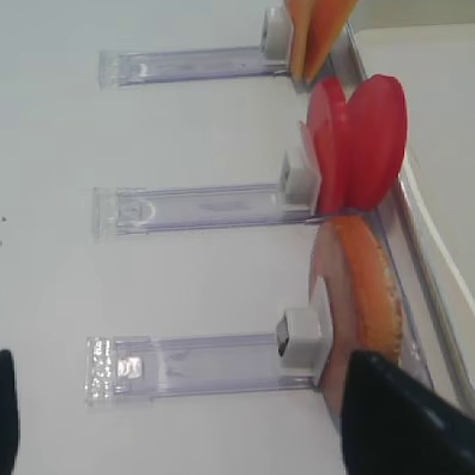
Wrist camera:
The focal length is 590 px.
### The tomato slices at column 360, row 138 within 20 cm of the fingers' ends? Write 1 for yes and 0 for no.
0

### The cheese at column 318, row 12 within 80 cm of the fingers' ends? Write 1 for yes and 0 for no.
1

